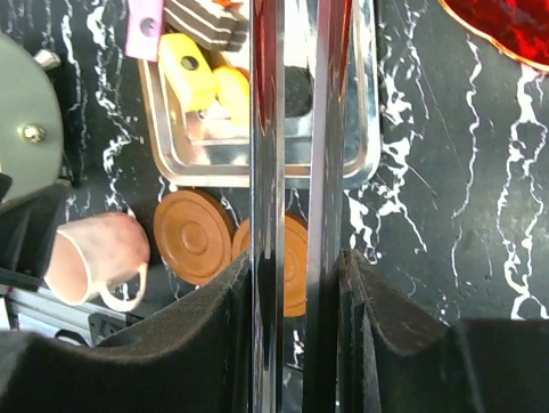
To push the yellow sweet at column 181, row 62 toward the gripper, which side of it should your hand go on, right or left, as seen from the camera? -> left
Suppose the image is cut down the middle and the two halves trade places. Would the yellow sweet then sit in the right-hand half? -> yes
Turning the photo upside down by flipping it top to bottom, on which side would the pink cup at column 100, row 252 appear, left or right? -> left
